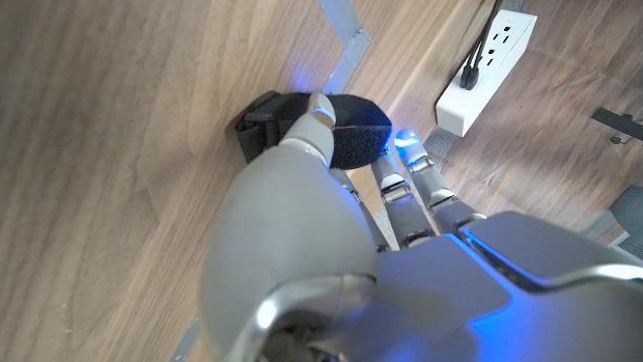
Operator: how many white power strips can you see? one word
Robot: one
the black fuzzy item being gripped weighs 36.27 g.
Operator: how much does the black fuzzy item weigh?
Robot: the black fuzzy item weighs 36.27 g.
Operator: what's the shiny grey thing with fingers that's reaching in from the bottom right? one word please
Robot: hand
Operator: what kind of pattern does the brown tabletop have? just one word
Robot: woodgrain
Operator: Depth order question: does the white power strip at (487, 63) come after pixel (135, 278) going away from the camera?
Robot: Yep.
